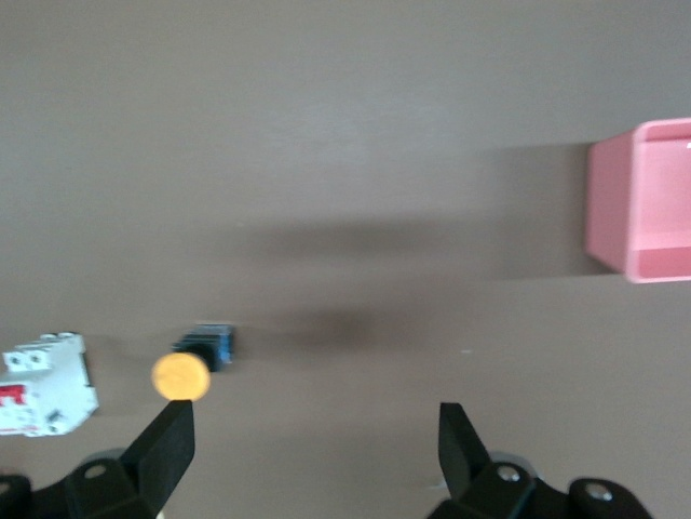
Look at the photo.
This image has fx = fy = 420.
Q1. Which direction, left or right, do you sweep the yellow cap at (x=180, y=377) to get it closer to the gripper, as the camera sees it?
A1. right

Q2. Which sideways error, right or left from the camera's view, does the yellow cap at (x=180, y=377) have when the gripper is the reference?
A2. left

